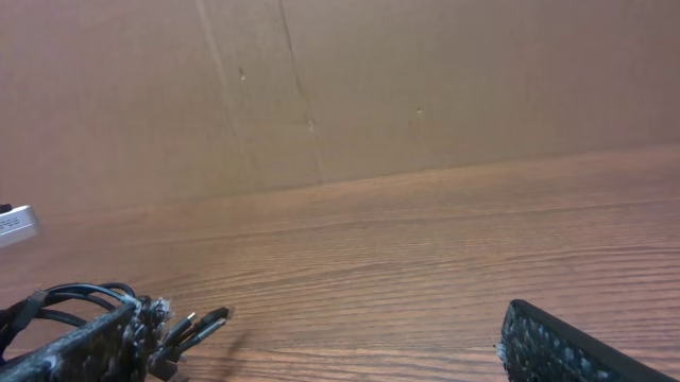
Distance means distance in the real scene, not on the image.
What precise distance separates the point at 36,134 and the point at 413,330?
0.87 metres

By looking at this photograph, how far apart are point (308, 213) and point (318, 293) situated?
0.20 meters

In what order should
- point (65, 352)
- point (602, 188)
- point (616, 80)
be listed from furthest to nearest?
point (616, 80)
point (602, 188)
point (65, 352)

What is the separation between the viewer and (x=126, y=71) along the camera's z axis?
25.04 inches

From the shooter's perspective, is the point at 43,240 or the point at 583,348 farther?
the point at 43,240

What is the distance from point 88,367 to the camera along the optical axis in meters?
0.07

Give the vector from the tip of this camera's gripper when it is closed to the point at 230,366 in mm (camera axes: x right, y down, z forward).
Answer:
(-99, 130, 224)

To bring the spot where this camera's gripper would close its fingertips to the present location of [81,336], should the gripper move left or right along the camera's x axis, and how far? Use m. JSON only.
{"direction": "left", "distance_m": 0.051}

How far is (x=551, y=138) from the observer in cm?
55.7

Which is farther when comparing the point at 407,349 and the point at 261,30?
the point at 261,30

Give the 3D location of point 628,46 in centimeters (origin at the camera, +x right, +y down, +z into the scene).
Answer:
(41.4, -20.4, 48.6)

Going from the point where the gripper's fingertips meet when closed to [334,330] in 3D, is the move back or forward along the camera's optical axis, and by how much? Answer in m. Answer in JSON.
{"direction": "forward", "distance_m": 0.237}

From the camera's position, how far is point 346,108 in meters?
0.59

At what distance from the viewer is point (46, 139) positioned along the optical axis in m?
0.74

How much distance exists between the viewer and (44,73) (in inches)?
26.31

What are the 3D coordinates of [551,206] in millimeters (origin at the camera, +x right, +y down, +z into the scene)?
(275, 22, 439)

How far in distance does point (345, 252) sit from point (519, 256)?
200 mm

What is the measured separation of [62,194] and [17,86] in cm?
24.4

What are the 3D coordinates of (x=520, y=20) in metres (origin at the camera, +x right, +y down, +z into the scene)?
(0.266, -0.245, 0.497)

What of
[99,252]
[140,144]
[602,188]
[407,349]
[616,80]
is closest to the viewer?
[407,349]

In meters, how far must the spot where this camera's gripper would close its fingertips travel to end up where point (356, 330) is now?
0.25

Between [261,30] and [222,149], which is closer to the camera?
[261,30]

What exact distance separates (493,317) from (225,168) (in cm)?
54.8

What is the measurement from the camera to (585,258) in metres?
0.35

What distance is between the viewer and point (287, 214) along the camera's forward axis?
575 millimetres

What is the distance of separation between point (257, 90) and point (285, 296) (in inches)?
14.86

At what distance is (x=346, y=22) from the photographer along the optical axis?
538 mm
